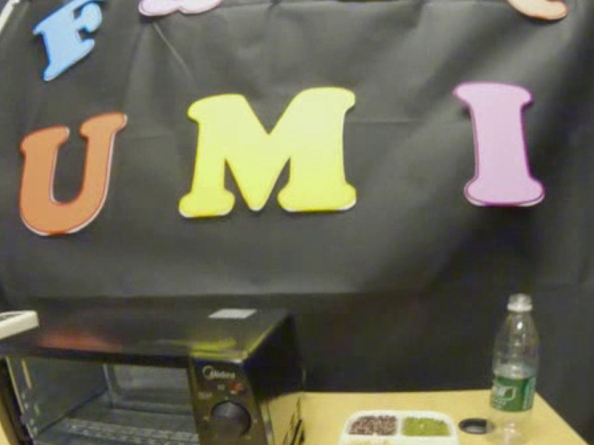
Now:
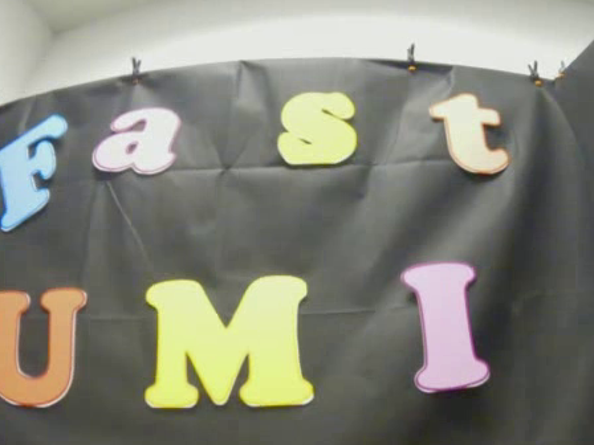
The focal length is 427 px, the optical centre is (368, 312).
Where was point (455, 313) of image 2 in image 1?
[510, 131]
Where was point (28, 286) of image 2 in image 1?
[68, 120]
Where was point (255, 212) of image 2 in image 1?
[303, 36]
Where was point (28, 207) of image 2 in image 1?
[72, 57]
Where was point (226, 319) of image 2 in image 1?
[268, 127]
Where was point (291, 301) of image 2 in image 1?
[337, 109]
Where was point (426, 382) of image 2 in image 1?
[477, 194]
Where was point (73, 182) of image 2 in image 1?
[118, 30]
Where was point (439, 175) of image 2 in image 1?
[495, 14]
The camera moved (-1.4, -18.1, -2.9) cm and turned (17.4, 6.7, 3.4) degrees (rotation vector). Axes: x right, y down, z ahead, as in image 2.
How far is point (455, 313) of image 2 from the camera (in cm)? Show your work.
Match in image 1: (510, 131)
Lens distortion: too large to triangulate
Depth by eye ≈ 95.4 cm
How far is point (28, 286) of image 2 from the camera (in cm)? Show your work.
Match in image 1: (68, 120)
Lens distortion: too large to triangulate
Depth by eye ≈ 79.8 cm
